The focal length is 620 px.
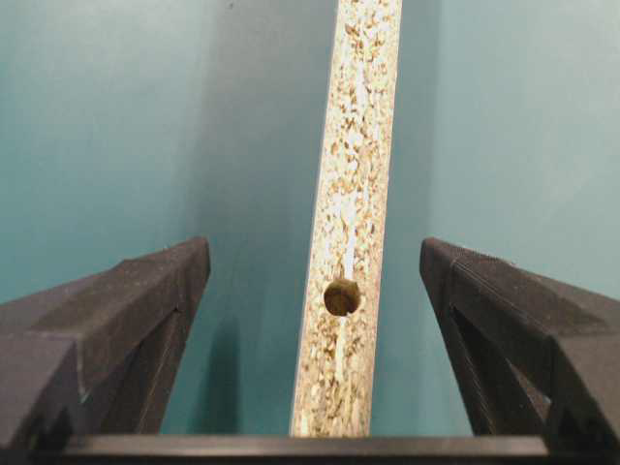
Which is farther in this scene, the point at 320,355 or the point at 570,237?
the point at 570,237

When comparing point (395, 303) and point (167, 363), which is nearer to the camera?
point (167, 363)

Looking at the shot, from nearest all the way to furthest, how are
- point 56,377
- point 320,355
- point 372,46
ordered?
point 56,377 → point 320,355 → point 372,46

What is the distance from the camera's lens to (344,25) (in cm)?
15.3

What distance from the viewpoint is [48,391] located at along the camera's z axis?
0.09 metres

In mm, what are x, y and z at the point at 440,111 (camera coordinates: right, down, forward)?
(45, -37, 196)

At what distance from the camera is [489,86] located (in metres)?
0.20

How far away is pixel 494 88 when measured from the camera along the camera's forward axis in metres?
0.20

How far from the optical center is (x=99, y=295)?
110 mm

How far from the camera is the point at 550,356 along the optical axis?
3.79 inches

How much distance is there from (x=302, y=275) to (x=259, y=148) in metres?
0.04

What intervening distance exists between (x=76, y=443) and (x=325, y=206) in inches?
2.91

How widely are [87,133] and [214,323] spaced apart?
0.235ft

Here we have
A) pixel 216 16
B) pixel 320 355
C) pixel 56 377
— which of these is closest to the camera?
pixel 56 377

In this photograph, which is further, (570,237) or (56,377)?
(570,237)

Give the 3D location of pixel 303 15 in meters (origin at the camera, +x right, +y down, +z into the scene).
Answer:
(0.002, -0.071, 0.205)

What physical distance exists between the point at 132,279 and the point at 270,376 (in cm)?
6.4

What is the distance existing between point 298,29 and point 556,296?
12.9cm

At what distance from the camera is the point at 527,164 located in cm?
19.2

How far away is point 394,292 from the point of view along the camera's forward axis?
179 millimetres

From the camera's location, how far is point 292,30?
0.20 metres

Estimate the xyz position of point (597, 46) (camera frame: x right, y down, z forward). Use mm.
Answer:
(100, -61, 205)
